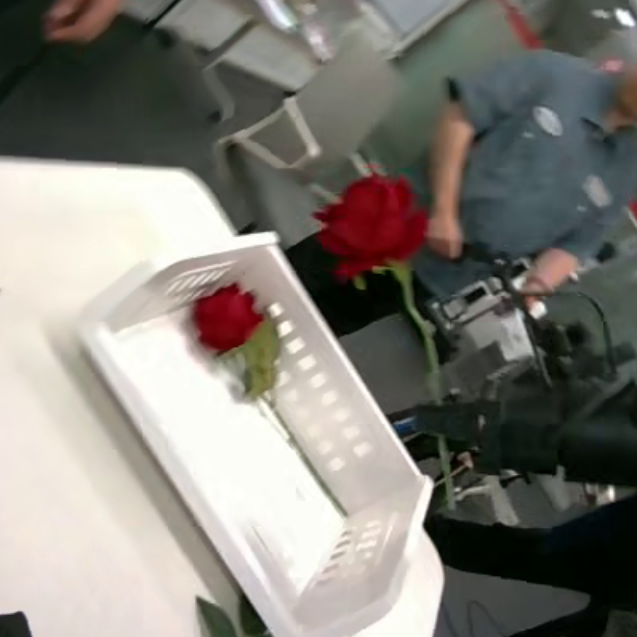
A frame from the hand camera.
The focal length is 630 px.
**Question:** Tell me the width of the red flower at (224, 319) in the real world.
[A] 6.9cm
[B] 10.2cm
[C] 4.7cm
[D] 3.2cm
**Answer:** A

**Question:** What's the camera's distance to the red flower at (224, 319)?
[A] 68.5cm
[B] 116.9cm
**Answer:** A

